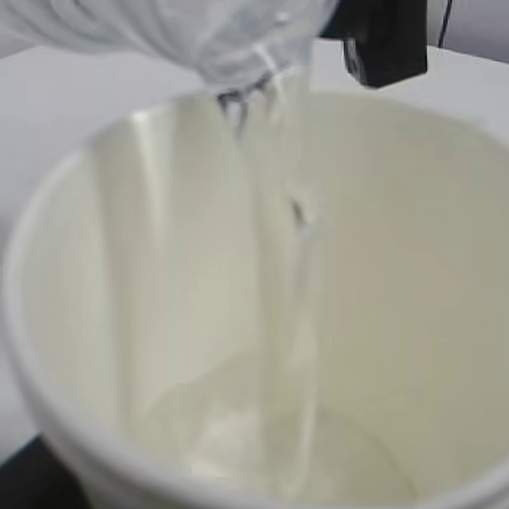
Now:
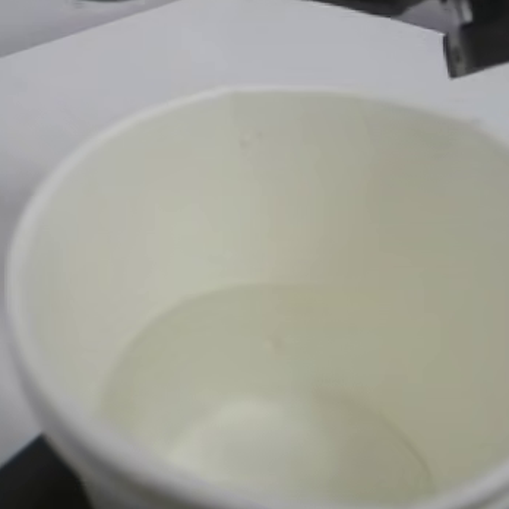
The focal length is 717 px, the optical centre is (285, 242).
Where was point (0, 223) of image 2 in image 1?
out of view
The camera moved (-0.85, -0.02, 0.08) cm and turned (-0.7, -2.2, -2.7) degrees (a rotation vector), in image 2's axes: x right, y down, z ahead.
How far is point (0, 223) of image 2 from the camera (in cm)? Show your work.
Same point in image 1: out of view, so can't triangulate
Estimated depth ≈ 31.6 cm
